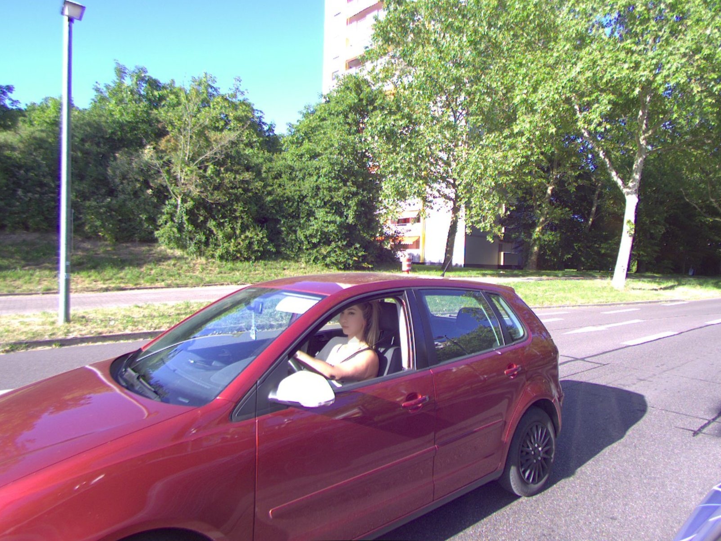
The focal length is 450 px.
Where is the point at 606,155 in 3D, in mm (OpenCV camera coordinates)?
(15016, -6753, 27003)

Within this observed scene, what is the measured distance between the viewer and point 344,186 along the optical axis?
22399 millimetres

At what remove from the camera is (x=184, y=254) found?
19046mm

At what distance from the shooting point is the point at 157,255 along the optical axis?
18.4m

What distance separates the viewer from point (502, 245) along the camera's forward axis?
2039 inches

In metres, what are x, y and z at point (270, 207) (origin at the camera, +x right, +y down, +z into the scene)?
(-4.41, -2.95, 21.87)

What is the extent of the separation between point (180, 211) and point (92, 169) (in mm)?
4143

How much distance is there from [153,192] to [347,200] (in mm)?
8968

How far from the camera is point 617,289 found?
21.0m

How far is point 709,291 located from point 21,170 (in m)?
34.5

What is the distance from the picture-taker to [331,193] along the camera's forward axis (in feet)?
73.5

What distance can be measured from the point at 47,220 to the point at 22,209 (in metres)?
0.92

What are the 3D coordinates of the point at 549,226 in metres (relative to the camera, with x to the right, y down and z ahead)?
(17.17, -3.84, 40.36)

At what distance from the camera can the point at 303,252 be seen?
22027 millimetres

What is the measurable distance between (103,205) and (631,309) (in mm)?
21050

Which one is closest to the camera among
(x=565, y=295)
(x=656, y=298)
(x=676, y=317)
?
(x=676, y=317)

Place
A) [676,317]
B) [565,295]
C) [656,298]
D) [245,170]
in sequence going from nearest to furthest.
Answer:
[676,317] < [565,295] < [656,298] < [245,170]

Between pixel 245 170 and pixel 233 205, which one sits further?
pixel 245 170

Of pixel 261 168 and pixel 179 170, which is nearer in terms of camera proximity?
pixel 179 170

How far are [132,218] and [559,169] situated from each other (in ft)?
100

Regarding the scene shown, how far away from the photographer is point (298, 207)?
22485 mm

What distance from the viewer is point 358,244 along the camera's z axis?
22494mm

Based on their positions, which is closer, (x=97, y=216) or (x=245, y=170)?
(x=97, y=216)
